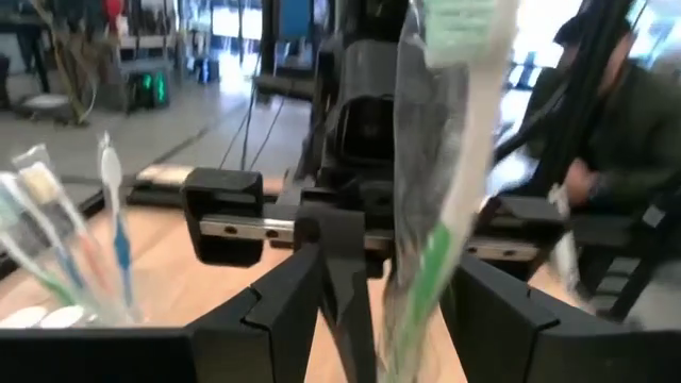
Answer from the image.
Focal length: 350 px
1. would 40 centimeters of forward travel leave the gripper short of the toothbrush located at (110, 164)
no
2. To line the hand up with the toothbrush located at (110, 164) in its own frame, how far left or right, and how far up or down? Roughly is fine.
left by 21 centimeters and down by 2 centimeters
